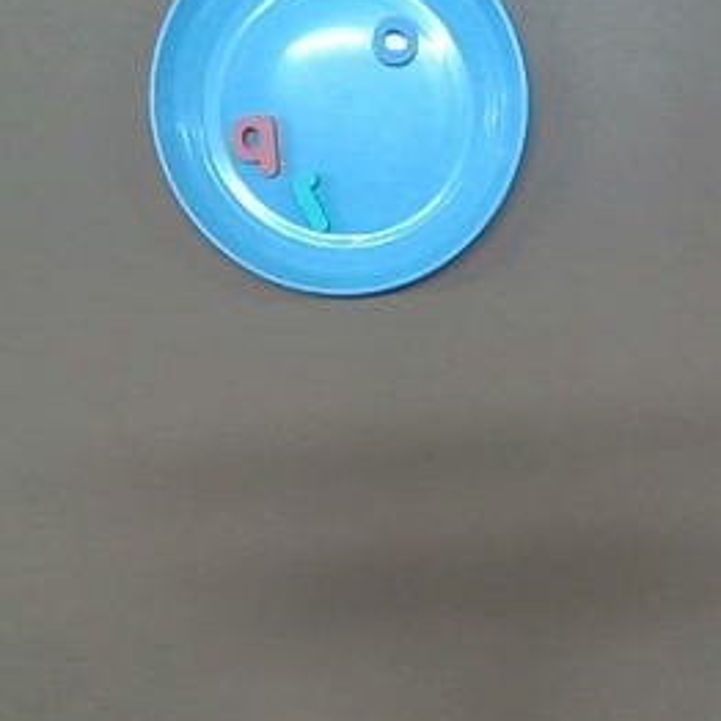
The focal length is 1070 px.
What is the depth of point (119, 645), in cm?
64.2
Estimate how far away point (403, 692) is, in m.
0.643
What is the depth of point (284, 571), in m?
0.630
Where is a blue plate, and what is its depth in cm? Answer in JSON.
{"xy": [339, 70], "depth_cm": 57.0}
